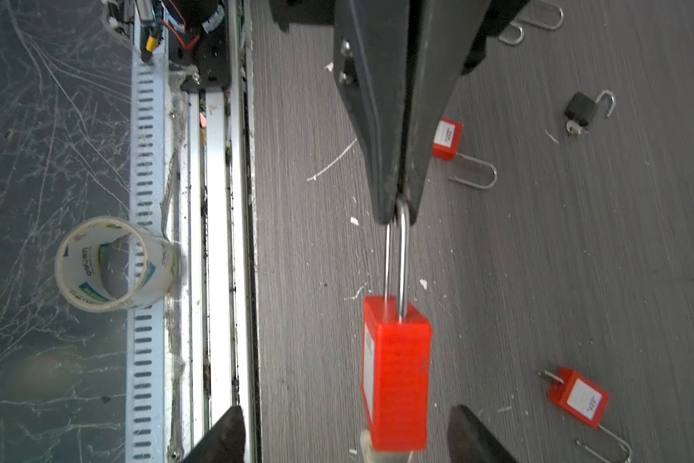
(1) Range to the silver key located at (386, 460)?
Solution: around 11.4 cm
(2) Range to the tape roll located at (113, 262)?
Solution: around 34.0 cm
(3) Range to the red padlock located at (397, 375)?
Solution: around 10.8 cm
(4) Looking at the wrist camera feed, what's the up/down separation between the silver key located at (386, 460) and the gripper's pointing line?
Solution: 3.1 cm down
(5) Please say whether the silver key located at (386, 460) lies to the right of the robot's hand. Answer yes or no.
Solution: yes
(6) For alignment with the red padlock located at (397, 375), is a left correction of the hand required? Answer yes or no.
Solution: no
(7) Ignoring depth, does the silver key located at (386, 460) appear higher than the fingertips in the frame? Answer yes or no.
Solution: no
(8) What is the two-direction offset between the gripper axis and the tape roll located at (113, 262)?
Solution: 25.9 cm left / 8.1 cm down
